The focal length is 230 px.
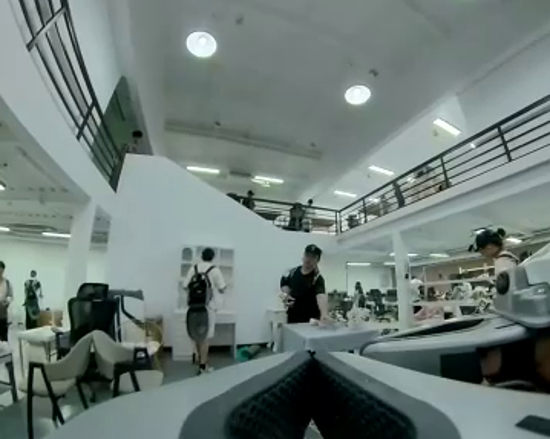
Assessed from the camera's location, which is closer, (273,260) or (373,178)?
(273,260)

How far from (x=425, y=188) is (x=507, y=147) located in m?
1.903

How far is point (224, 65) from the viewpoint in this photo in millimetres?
4951

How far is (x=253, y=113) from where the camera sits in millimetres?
6553

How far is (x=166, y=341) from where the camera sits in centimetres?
362.3

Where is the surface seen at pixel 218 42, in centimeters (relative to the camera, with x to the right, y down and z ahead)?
(-128.4, -375.6, 431.8)

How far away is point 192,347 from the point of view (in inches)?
132.06

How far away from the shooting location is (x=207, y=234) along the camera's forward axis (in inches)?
172.86

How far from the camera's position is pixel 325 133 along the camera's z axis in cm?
712.4

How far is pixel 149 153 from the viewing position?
6.665 metres

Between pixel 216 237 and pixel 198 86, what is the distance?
13.214 feet

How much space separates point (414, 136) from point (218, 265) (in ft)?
21.807

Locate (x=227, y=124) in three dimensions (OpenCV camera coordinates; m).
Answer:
(-1.501, -2.938, 7.014)

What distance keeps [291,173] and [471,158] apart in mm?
6682

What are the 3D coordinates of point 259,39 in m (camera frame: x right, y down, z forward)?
(-0.418, -3.807, 4.295)

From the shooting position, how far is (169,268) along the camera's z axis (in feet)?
13.089

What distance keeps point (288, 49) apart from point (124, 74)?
11.224ft

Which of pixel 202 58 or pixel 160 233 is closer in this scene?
pixel 160 233

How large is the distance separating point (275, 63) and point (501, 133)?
4946 millimetres

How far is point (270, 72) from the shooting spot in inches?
203.66

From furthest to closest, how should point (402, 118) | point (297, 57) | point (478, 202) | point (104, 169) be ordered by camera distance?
1. point (402, 118)
2. point (297, 57)
3. point (104, 169)
4. point (478, 202)

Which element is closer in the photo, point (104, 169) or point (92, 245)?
point (104, 169)

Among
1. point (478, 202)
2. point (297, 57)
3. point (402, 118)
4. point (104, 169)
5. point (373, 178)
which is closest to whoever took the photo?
point (478, 202)
